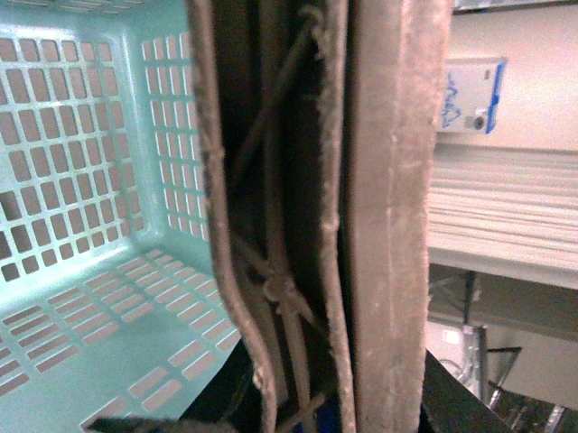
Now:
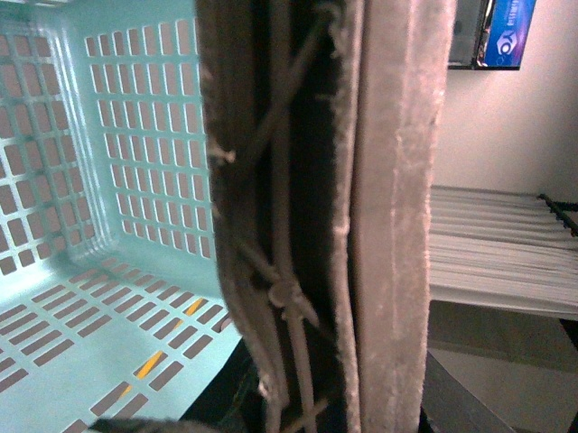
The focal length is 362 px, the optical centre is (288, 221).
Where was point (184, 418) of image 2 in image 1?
on the gripper
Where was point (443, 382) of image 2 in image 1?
on the gripper
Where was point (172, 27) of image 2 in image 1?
out of view
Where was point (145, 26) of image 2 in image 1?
out of view
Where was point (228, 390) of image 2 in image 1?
on the gripper
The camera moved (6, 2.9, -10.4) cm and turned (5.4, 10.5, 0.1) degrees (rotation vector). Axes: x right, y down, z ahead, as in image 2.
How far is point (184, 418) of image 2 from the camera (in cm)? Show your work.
Match in image 1: it moves with the camera, so can't triangulate
Depth by eye ≈ 6.5 cm
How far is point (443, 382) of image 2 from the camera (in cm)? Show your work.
Match in image 1: it moves with the camera, so can't triangulate
Depth by eye ≈ 7.3 cm
